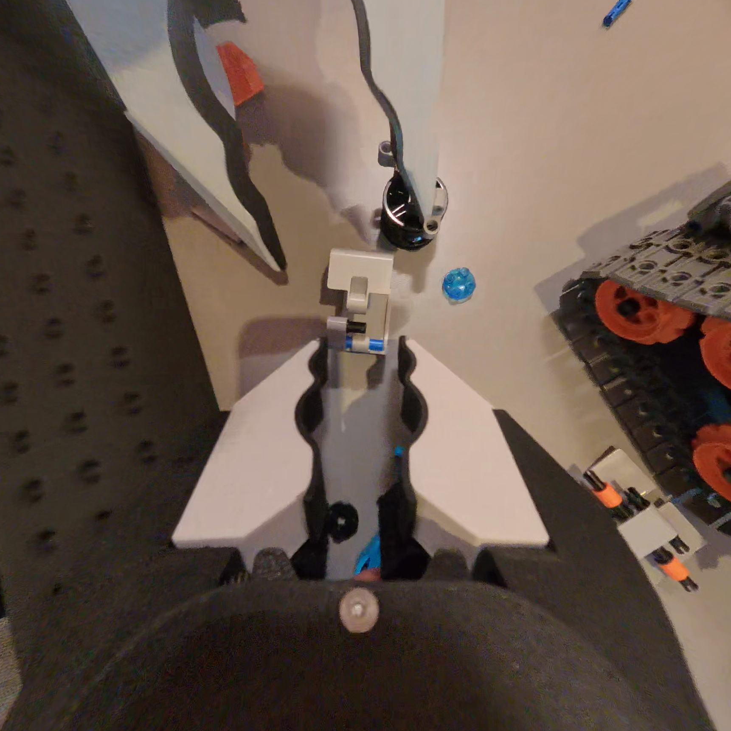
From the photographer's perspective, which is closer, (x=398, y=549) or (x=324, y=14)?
(x=398, y=549)

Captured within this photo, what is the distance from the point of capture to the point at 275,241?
135 millimetres

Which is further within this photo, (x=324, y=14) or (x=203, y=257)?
(x=324, y=14)

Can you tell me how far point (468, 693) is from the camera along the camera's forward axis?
4.1cm

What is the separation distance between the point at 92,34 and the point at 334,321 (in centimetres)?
9.9

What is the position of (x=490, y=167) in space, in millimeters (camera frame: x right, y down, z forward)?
(67, -106, 185)

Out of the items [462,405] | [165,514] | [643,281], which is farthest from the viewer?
[643,281]

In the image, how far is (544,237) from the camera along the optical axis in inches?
7.08

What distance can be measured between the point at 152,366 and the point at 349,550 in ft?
0.399

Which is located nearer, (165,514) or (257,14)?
(165,514)

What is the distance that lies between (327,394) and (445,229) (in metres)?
0.105

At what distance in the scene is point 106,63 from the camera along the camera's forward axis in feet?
0.292

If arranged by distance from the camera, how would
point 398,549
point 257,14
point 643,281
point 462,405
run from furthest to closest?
1. point 257,14
2. point 398,549
3. point 643,281
4. point 462,405

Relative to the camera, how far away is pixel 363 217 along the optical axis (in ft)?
0.592

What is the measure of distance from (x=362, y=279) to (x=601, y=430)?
5.37 inches

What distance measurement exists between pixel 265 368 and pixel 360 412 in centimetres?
5.1

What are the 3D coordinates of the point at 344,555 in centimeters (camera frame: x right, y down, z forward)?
(-1.0, 8.8, 15.6)

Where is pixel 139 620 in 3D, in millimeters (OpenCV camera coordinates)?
(-34, 38, 50)

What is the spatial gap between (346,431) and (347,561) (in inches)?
2.33

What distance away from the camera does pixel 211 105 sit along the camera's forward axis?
0.104m

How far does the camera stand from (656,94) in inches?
7.56

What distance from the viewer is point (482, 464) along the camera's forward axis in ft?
0.253

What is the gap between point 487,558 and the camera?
6.2 centimetres
